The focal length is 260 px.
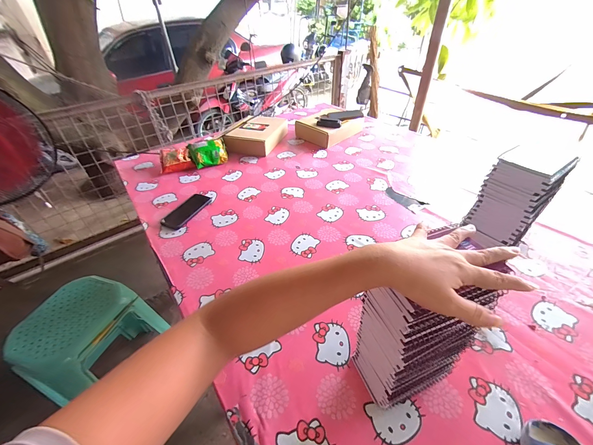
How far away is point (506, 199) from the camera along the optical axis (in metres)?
0.493

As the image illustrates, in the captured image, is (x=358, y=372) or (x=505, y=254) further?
(x=358, y=372)

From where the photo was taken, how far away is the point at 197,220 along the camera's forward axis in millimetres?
817

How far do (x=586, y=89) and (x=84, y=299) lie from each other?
228.7 centimetres

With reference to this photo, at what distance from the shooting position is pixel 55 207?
115.1 cm

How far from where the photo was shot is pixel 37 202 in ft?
3.408

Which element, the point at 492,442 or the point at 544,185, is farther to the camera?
the point at 544,185

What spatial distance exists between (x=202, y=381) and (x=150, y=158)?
4.001ft

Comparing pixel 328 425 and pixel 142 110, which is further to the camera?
pixel 142 110

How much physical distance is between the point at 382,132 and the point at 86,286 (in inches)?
56.05

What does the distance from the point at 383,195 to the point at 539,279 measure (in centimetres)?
44.8

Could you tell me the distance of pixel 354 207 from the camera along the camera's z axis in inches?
33.13

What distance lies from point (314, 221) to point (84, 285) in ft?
2.944

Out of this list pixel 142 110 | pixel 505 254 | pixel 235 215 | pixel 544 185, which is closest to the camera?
pixel 505 254

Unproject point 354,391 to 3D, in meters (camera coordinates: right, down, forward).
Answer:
(0.100, 0.292, 0.451)

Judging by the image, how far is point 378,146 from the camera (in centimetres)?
118.6

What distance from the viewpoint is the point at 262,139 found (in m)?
1.090

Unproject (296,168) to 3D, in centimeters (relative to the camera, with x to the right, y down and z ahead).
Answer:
(-0.1, -21.8, 105.0)

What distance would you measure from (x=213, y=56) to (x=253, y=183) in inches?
67.82

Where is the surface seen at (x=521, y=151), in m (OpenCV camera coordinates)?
(1.144, -0.363, 1.328)

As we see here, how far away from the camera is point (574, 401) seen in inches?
16.97

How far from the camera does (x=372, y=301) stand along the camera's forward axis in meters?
0.354

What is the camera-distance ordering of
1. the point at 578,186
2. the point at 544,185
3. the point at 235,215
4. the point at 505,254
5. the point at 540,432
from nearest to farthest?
the point at 505,254 → the point at 540,432 → the point at 544,185 → the point at 235,215 → the point at 578,186
